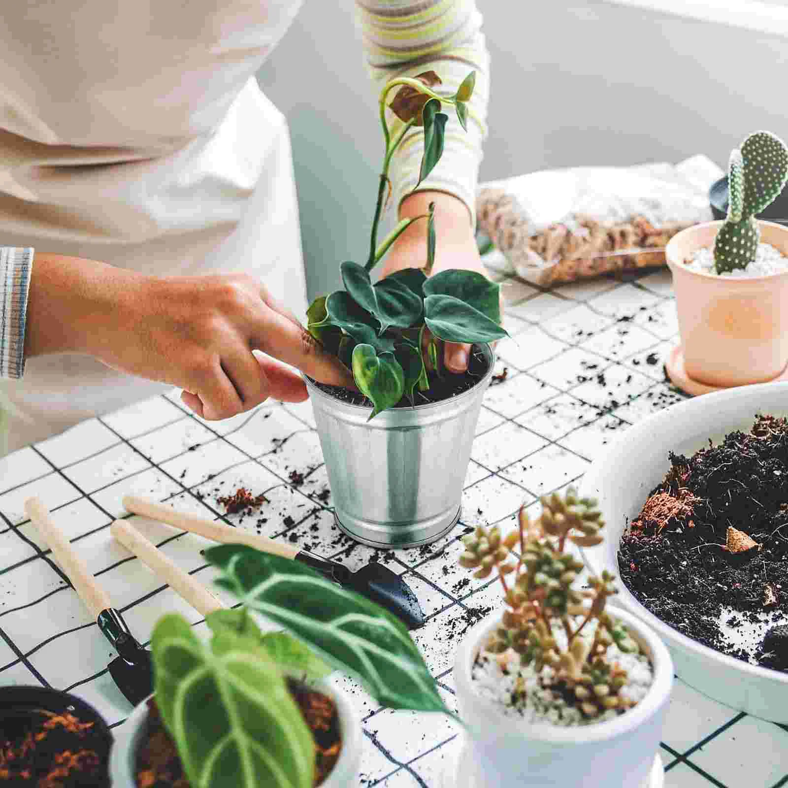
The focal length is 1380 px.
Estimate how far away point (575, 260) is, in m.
1.15
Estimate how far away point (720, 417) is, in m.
0.89
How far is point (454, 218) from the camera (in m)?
1.04
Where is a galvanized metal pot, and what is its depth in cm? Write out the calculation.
Pixel: (399, 463)
Edge pixels: (334, 512), (493, 366)
Size in the image = √((493 − 334)² + (512 − 366)²) = 216 px
Actual size ≈ 13.3 cm
Depth = focal length × actual size ÷ size in the image = 1380 × 13.3 ÷ 216 = 85.0 cm
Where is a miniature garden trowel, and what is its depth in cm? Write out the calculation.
Pixel: (336, 571)
Edge pixels: (125, 498), (423, 614)
Size in the image = √((423 − 125)² + (614 − 498)²) = 320 px
Actual size ≈ 19.0 cm
Depth = focal length × actual size ÷ size in the image = 1380 × 19.0 ÷ 320 = 81.9 cm
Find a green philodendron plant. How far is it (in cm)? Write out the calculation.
Pixel: (406, 293)
Edge pixels: (389, 407), (432, 71)
Size in the image = √((432 − 389)² + (407 − 71)²) = 339 px
Actual size ≈ 20.1 cm
Depth = focal length × actual size ÷ size in the image = 1380 × 20.1 ÷ 339 = 81.8 cm
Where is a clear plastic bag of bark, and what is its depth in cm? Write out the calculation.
Pixel: (593, 216)
Edge pixels: (481, 233), (706, 198)
Size in the image = √((706 − 481)² + (233 − 198)²) = 228 px
Actual size ≈ 19.3 cm
Depth = focal length × actual size ÷ size in the image = 1380 × 19.3 ÷ 228 = 116.8 cm
